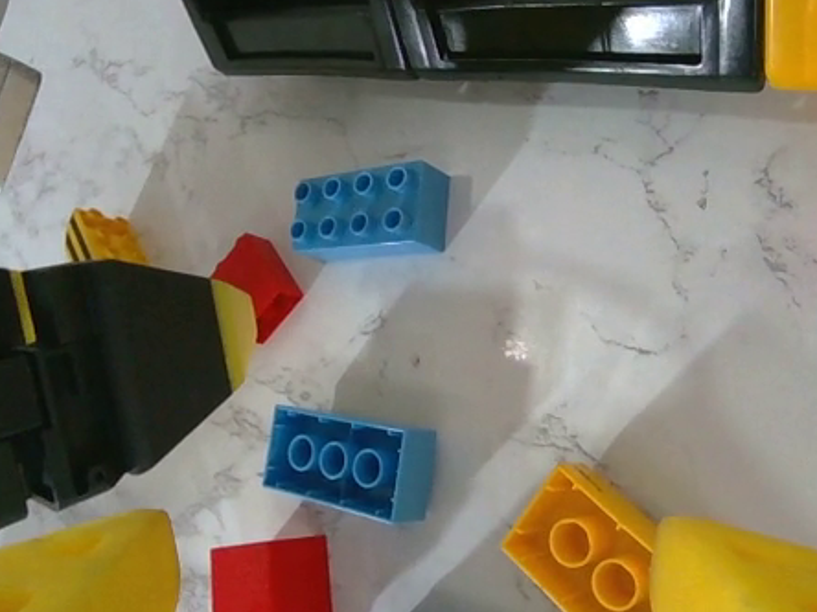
Prompt: Sliding the yellow brick at [595, 563] straight sideways out of the frame, which way is the shorter trip, left or right?
a. left
b. right
Response: b

Prompt: Suppose the red brick at [273, 598] slid a tiny bit right within the picture. Would its on-screen distance from the yellow brick at [595, 563] grow?
a. no
b. yes
Response: a

Prompt: To move the red brick at [273, 598] away from the middle of the image, do I slide it right or left?
a. left
b. right
Response: a

Prompt: Viewing this photo on a small screen that starts at the top and scrolls down, which of the overturned blue brick at [350, 462] or the yellow brick at [595, 563] comes into view last?
a. the overturned blue brick
b. the yellow brick
Response: b

